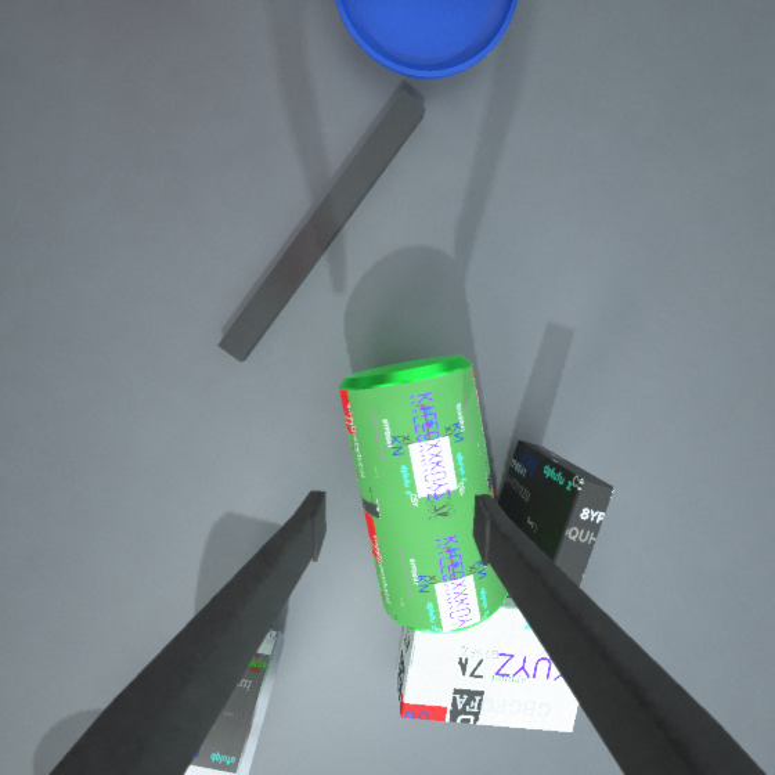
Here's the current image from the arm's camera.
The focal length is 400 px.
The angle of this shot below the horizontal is 83 deg.
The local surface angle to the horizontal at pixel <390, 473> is 30 deg.
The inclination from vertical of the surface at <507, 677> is 90 deg.
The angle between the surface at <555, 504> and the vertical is 0 deg.
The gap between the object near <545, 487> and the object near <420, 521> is 0.2 inches.
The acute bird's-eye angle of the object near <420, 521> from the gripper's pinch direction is 78 deg.
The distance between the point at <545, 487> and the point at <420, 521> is 2.6 inches.
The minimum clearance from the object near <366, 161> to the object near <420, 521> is 2.1 inches.
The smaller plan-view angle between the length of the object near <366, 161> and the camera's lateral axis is 53 deg.
